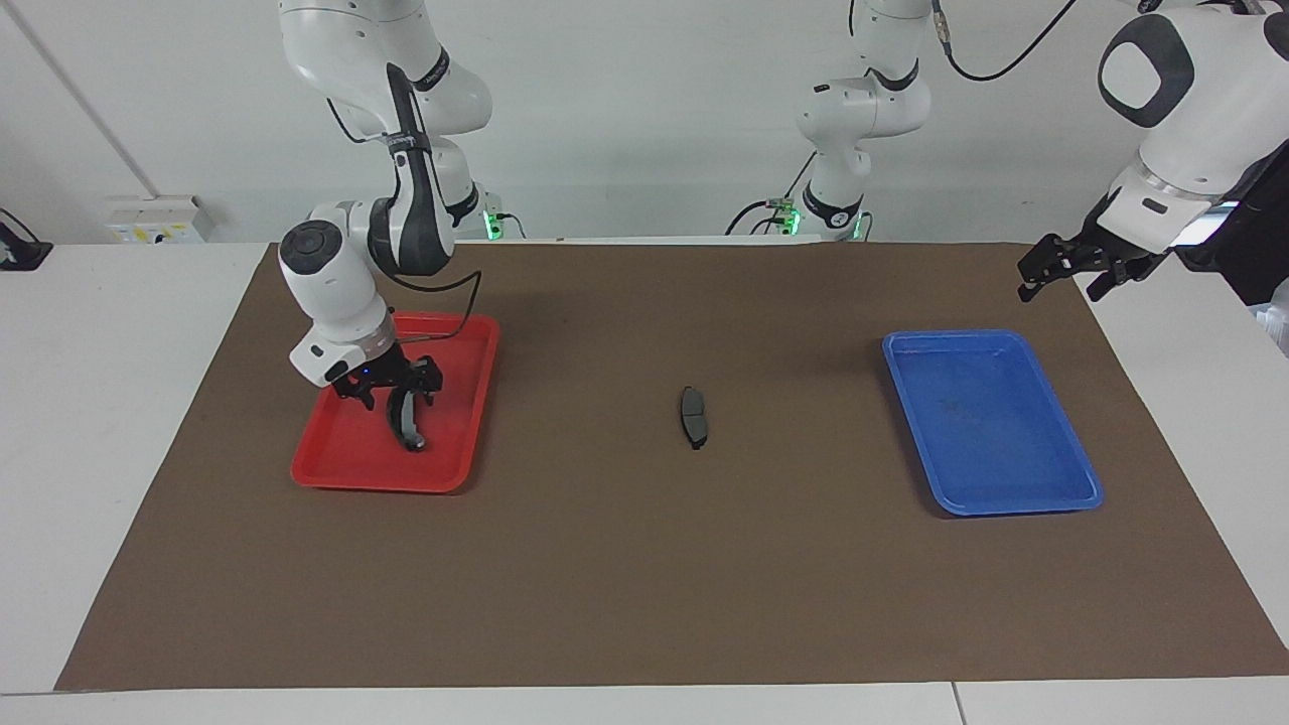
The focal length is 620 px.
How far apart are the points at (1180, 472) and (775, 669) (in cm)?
73.7
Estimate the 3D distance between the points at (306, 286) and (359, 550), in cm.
39.8
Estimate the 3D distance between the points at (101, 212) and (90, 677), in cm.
165.7
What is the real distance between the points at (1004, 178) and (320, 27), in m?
1.953
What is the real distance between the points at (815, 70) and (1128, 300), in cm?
91.4
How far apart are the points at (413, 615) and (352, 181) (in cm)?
144.8
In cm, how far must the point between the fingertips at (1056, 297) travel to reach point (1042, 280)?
7.2
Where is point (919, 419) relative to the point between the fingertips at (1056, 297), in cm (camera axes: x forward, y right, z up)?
21.1, -8.1, -17.5
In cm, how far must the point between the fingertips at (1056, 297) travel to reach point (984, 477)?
31.0
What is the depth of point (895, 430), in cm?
100.2
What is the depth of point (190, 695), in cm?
76.5
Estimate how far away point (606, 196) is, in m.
1.935
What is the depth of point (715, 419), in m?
1.014
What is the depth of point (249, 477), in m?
0.933
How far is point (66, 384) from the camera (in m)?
1.023
